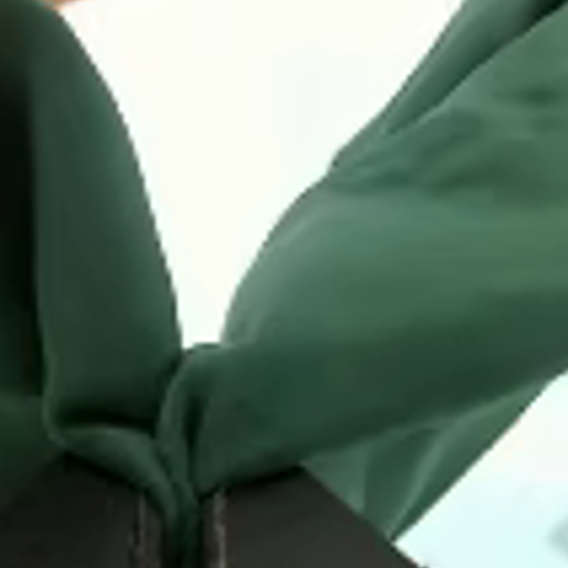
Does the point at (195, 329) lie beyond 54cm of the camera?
yes
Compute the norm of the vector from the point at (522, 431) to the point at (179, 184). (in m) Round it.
0.30
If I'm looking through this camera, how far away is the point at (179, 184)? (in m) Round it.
0.95
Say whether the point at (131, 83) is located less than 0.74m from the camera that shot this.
no
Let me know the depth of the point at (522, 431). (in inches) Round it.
36
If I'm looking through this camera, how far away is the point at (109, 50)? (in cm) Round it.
102
